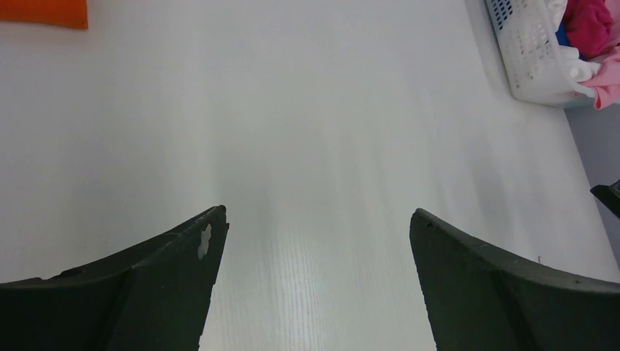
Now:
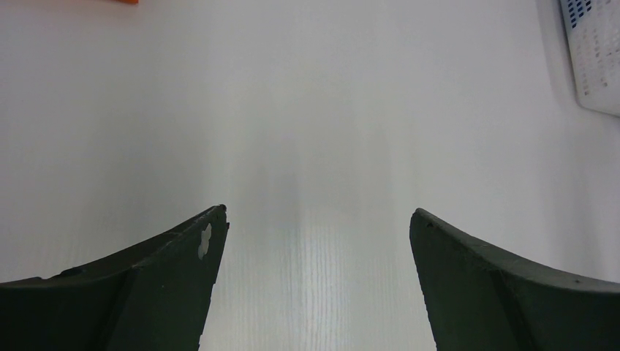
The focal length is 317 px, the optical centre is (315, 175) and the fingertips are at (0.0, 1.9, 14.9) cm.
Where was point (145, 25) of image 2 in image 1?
[96, 47]
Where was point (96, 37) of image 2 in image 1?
[47, 62]
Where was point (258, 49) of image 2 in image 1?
[212, 63]
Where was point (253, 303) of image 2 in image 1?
[225, 305]
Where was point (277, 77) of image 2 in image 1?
[233, 89]
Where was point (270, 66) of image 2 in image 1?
[226, 79]
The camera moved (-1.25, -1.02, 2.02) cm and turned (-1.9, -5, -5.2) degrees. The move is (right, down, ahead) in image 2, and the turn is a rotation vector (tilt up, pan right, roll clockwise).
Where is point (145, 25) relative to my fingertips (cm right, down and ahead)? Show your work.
In image 1: (96, 47)
Lens distortion: small
With the camera's turn undone = (96, 47) rotated by (1.9, 5, 5.2) degrees = (144, 24)
Parallax in x = 144 - 145 = -1 px, too small to triangulate
Depth by eye ≈ 27.9 cm
Right of the camera ≈ -15.2 cm
Down from the camera ≈ -13.4 cm
Offset = (right, down, depth) - fingertips = (-15.2, -13.4, 27.9) - (0.0, 1.9, 14.9) = (-15.2, -15.3, 13.0) cm
Between the fingers? no
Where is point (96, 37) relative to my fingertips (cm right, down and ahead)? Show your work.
In image 1: (47, 62)
Lens distortion: small
With the camera's turn undone = (47, 62) rotated by (1.9, 5, 5.2) degrees = (99, 36)
Parallax in x = 99 - 96 = 3 px, too small to triangulate
Depth by eye ≈ 26.2 cm
Right of the camera ≈ -18.3 cm
Down from the camera ≈ -11.6 cm
Offset = (right, down, depth) - fingertips = (-18.3, -11.6, 26.2) - (0.0, 1.9, 14.9) = (-18.3, -13.5, 11.3) cm
Between the fingers? no
